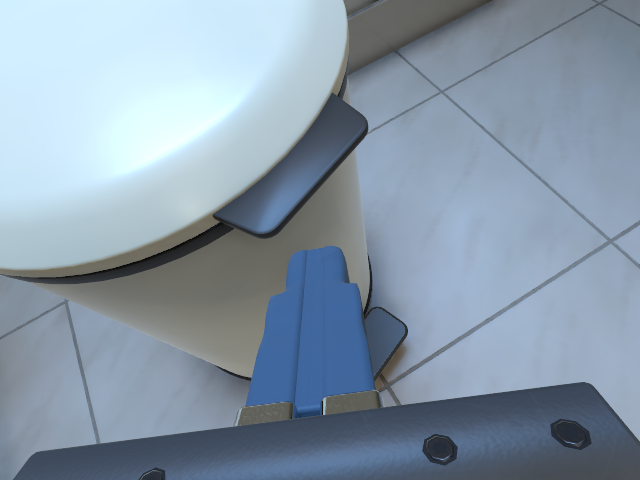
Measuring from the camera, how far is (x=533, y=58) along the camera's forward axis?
2.098ft

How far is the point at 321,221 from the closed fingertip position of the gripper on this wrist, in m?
0.083

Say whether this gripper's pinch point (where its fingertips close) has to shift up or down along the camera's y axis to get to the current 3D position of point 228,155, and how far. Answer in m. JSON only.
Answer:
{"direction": "up", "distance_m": 0.049}

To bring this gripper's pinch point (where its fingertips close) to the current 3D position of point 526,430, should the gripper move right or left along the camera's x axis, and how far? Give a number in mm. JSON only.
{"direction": "right", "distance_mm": 28}

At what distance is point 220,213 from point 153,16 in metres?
0.093

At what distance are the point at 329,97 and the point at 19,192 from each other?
0.130 meters

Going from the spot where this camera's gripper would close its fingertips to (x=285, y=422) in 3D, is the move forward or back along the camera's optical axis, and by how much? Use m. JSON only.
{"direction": "back", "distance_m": 0.088}

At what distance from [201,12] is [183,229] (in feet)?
0.318

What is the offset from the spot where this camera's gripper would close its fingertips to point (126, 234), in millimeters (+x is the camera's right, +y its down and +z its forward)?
(-75, -18, -2)

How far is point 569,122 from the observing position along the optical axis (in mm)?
572

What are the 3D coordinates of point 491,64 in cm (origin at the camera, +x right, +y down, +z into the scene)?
(28.5, -29.2, 64.9)

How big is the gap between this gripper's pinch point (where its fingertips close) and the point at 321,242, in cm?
9.6

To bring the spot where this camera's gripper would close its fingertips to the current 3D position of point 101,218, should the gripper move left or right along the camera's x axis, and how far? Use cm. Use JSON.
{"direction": "left", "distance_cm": 8.4}

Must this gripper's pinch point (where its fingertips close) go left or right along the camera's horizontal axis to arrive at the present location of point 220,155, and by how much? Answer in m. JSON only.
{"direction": "left", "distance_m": 0.040}

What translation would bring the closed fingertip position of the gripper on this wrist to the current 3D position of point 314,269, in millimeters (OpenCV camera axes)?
(-3, -6, -21)

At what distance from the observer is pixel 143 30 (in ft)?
0.543

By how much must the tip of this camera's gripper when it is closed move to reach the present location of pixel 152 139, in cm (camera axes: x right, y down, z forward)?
(-6.5, -5.4, -0.2)

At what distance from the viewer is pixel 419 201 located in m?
0.551

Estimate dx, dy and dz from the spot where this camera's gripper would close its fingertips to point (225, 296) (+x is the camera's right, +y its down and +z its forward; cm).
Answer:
(-5.4, 1.6, 6.6)

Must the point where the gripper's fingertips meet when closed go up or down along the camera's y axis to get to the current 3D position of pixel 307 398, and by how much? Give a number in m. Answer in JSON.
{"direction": "down", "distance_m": 0.018}
